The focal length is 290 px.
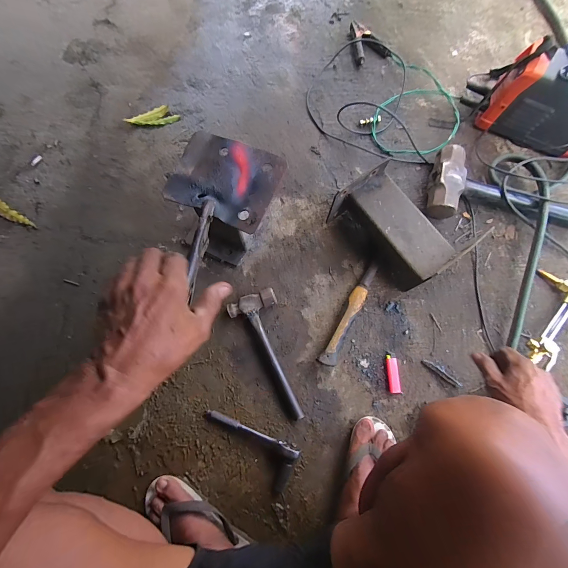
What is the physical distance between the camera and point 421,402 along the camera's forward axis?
573mm

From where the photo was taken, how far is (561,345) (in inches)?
23.77

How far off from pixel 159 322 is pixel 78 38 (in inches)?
38.99

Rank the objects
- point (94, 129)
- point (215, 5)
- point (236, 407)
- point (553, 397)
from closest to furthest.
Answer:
point (553, 397) → point (236, 407) → point (94, 129) → point (215, 5)

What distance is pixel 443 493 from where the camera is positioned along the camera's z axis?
0.216 meters

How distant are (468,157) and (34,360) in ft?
3.603

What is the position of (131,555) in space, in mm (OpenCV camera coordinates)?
(-156, 278, 299)

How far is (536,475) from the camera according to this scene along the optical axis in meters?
0.195

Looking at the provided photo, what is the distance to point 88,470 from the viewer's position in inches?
21.37

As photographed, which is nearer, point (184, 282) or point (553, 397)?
point (184, 282)

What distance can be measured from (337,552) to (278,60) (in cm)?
101.5

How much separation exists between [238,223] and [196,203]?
7.2 cm

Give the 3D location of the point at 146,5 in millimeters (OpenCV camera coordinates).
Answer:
(-384, -777, 817)

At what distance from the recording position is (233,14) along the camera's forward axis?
814 mm

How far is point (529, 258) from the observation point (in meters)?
0.608

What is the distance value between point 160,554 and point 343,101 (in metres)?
0.918

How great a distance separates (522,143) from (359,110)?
395 millimetres

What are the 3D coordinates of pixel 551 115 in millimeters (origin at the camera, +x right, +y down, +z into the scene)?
(569, -358, 621)

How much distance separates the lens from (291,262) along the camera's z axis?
0.659 metres

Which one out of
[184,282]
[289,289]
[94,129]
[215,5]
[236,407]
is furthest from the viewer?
[215,5]

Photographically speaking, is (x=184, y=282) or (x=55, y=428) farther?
(x=184, y=282)

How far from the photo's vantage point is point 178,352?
0.860 ft

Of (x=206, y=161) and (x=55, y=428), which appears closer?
(x=55, y=428)
